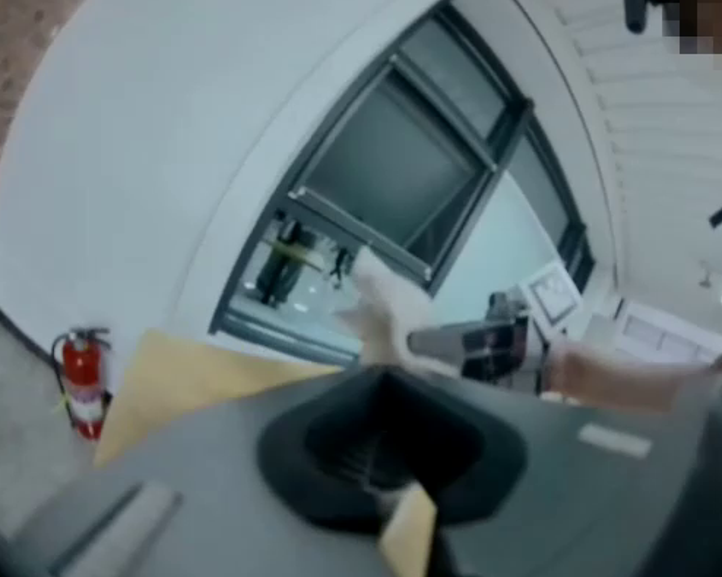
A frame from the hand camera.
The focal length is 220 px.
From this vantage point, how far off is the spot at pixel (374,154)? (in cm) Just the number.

102.2

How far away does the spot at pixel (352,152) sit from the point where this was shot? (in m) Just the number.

1.002

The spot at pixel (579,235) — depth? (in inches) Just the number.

62.9

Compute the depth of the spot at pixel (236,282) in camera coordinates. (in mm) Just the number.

848

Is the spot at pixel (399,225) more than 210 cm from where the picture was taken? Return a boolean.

False

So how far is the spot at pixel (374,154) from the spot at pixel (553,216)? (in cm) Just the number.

181.0

